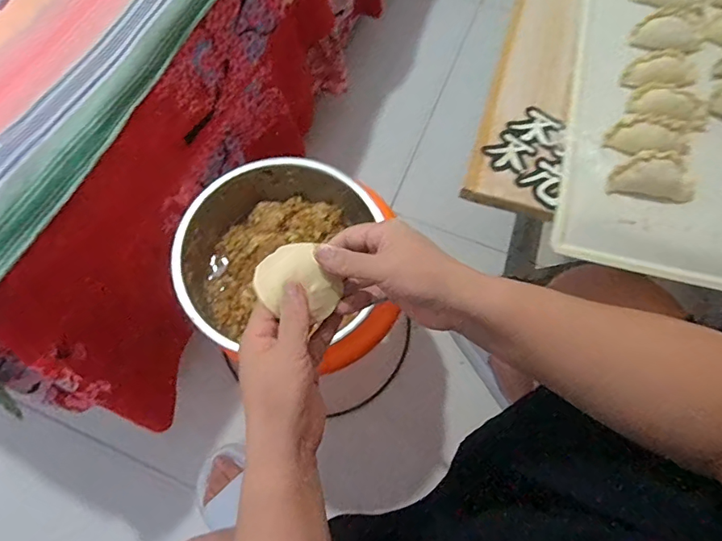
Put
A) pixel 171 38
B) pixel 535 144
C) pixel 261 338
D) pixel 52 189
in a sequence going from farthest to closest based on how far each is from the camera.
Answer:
pixel 171 38, pixel 52 189, pixel 535 144, pixel 261 338

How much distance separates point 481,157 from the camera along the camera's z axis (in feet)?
1.284

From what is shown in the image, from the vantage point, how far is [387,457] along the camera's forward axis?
3.068 feet

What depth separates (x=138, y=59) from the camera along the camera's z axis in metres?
0.502

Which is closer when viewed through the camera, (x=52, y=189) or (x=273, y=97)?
(x=52, y=189)

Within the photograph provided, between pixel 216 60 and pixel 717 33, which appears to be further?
pixel 216 60

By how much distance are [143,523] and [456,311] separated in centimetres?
70.9

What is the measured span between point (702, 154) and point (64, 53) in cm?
63.0

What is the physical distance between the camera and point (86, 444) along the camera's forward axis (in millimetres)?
784

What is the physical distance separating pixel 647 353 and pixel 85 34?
64.0 centimetres

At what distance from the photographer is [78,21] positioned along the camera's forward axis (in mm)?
540

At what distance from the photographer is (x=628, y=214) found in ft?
1.215

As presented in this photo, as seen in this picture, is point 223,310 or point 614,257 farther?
point 223,310

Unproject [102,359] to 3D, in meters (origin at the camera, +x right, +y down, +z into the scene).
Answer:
(-0.310, 0.106, 0.566)

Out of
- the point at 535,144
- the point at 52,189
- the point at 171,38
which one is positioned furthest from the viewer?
the point at 171,38

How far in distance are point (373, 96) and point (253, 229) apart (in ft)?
3.571

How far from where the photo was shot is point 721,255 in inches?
14.28

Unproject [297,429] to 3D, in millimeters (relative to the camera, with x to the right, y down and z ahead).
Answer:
(-42, 104, 315)

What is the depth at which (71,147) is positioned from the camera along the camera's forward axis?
18.39 inches

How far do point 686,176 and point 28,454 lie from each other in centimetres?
96.7

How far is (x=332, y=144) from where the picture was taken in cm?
150.3

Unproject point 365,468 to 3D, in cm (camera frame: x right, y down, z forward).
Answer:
(0.8, 37.3, 91.3)

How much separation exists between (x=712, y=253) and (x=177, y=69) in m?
0.552
